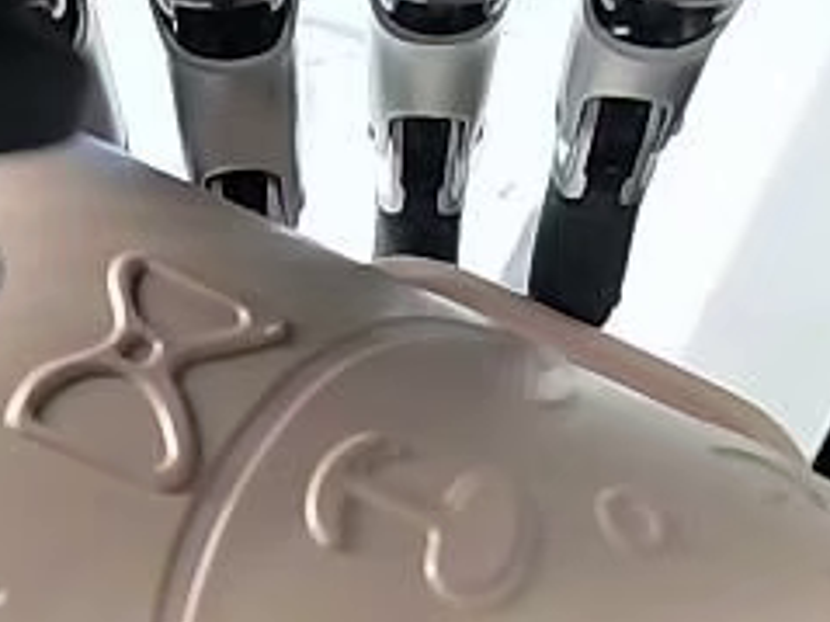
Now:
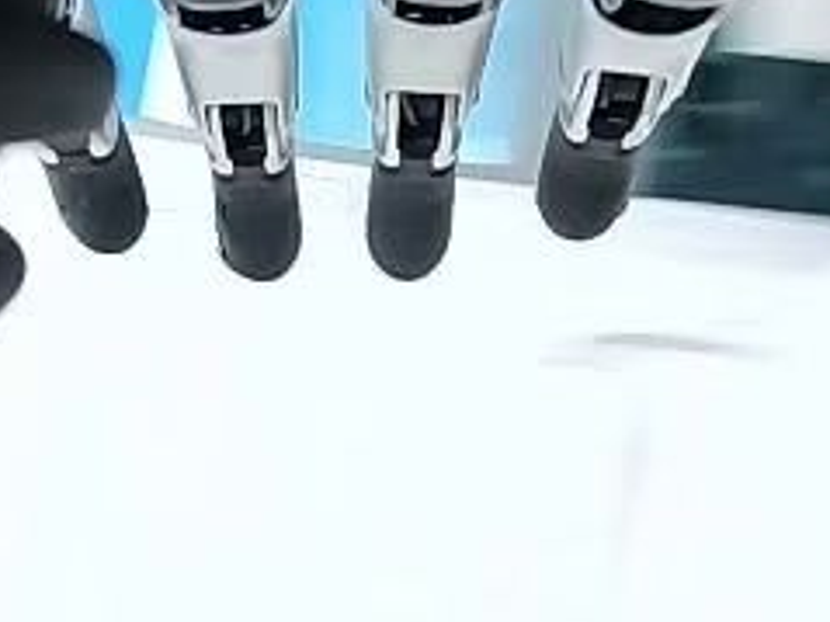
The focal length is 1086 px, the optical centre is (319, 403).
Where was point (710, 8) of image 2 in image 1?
on the gripper
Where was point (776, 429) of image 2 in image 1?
hidden
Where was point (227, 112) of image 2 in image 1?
on the gripper
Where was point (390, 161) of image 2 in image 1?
on the gripper
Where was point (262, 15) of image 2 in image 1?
on the gripper
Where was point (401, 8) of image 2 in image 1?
on the gripper
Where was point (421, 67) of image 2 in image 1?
on the gripper
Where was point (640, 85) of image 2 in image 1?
on the gripper
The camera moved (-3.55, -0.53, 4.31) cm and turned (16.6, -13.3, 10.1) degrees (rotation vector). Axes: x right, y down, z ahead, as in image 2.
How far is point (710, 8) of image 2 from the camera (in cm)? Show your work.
Match in image 1: it moves with the camera, so can't triangulate
Depth ≈ 11.3 cm
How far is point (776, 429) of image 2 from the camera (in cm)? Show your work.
Match in image 1: hidden, so can't triangulate
Depth ≈ 74.2 cm
